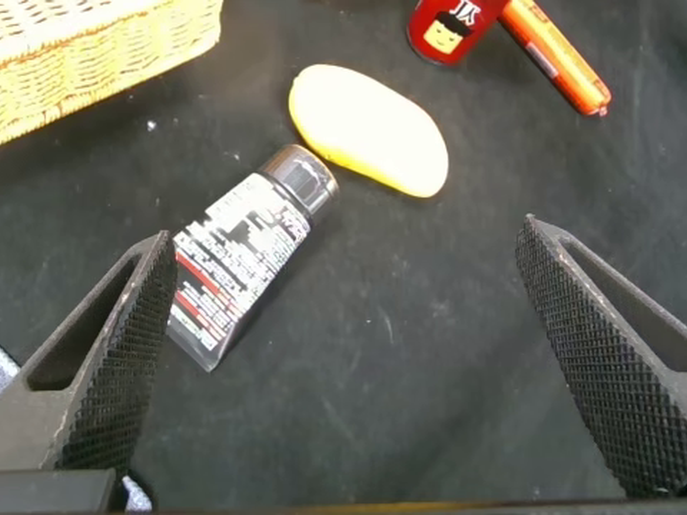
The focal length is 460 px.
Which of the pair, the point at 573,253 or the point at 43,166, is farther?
the point at 43,166

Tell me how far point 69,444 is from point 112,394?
0.015 m

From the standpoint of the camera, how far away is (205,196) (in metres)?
0.282

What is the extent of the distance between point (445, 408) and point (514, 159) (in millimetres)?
218

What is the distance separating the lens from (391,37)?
390mm

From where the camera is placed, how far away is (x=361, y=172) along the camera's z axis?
31.3 centimetres

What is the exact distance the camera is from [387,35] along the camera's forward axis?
15.30 inches

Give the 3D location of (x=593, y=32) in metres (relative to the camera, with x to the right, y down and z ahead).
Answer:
(0.265, -0.240, 0.507)

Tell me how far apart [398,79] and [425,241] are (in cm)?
13.9

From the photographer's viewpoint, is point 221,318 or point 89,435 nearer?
point 89,435

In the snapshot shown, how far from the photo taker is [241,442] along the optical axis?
9.72 inches

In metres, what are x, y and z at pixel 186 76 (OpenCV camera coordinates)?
(-0.106, -0.122, 0.303)

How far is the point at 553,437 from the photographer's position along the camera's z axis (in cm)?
32.6

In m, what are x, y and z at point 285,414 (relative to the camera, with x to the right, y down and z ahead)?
(-0.033, 0.089, 0.261)

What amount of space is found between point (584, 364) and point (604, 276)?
0.064ft

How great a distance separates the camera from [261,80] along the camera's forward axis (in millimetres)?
325

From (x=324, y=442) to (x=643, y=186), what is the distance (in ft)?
1.282

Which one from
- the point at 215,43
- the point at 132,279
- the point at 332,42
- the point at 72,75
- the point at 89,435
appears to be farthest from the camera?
the point at 332,42

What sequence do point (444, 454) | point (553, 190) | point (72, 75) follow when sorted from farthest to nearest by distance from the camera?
point (553, 190) > point (444, 454) > point (72, 75)

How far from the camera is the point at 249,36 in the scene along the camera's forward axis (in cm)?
33.4

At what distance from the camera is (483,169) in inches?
14.96

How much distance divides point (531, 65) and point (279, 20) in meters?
0.247

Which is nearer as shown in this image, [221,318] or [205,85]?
[221,318]
